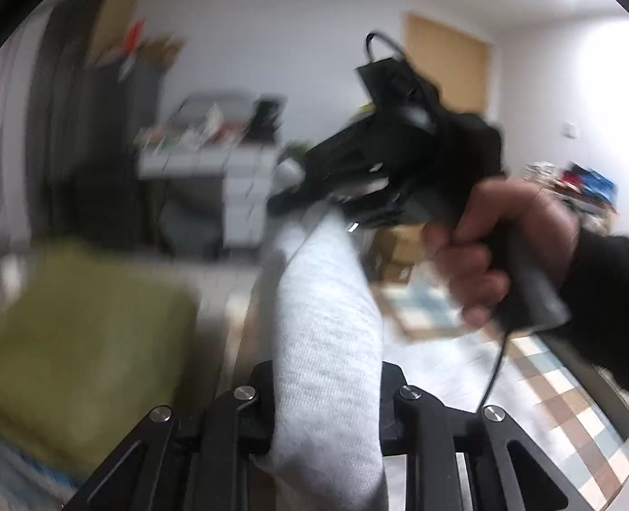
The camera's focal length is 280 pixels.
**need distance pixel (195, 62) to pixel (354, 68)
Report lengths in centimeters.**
126.2 cm

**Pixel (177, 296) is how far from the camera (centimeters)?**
34.7 cm

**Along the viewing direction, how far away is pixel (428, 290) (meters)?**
0.710 m

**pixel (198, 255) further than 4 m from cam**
no

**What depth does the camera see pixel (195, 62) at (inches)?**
65.6 in

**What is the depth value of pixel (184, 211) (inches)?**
71.9 in

